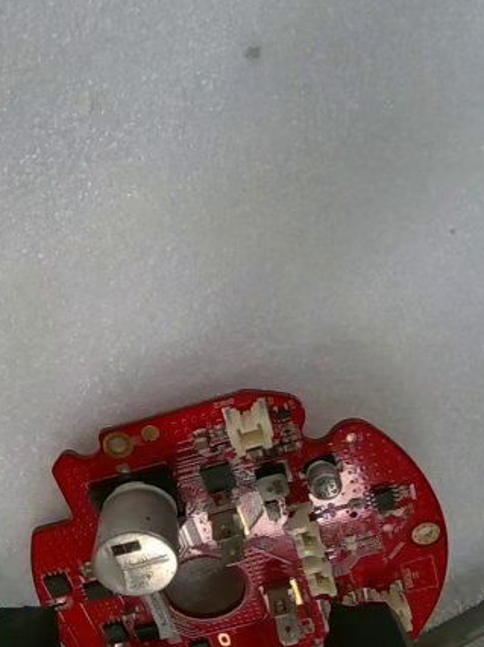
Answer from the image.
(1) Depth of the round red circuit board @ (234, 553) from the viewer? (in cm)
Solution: 12.4 cm.
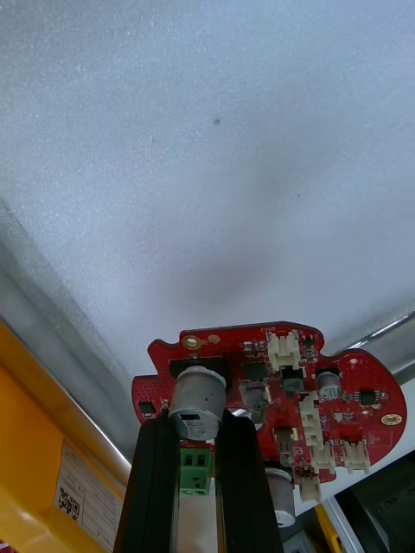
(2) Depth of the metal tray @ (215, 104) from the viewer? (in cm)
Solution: 14.4 cm.
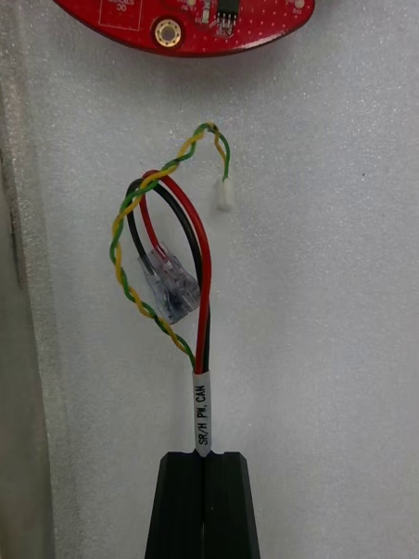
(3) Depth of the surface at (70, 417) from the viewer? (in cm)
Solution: 12.6 cm.
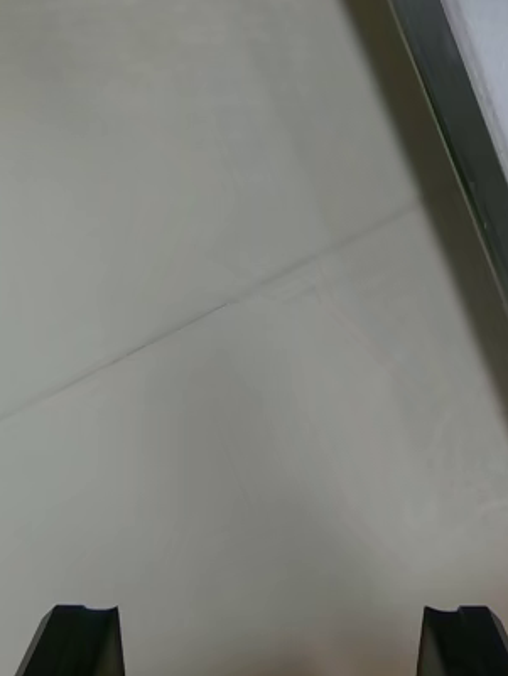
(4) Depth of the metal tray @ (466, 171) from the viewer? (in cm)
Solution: 20.8 cm.
